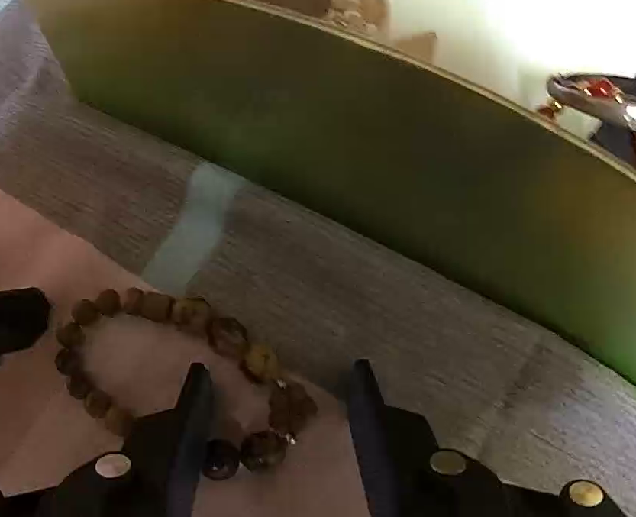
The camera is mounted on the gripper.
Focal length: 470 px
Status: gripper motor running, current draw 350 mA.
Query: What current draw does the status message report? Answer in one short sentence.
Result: The reported current draw is 350 mA.
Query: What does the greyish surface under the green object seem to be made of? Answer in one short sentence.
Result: It seems to be made of woven fabric.
Query: Between the spot at pixel <266, 66> and the spot at pixel <581, 399>, how much farther out is the latter? (Unit: cm) Tell me briefly.
Result: 2.3cm more distance.
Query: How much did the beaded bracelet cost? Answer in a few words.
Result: Can't tell from the photo.
Query: Which one's nearer, the spot at pixel <31, 49> or the green box near <366, 158>? Tell me briefly.
Result: It's the green box near <366, 158>.
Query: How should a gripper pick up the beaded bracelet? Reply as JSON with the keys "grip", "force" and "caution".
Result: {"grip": "pinch a few beads on one side of the loop", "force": "gentle", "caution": "lift slowly and avoid stretching or snagging the string"}
Query: What's the camera depth reading for the spot at pixel <296, 395>? (Unit: cm) Tell me briefly.
Result: 12.1cm.
Query: With the spot at pixel <156, 41> as zero, what's the depth of the spot at pixel <250, 164>? (Unit: cm) Tell me briefly.
Result: I'd say 3.1cm.
